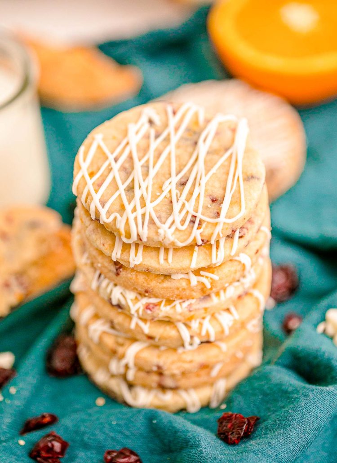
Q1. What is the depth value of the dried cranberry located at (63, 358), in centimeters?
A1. about 26cm

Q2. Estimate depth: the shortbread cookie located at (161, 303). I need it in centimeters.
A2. about 22cm

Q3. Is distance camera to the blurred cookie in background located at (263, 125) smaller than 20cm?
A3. nope

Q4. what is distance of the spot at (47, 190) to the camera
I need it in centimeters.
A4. about 32cm

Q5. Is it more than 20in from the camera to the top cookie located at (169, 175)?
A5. nope

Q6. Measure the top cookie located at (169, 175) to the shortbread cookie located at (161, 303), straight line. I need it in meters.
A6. about 0.04m

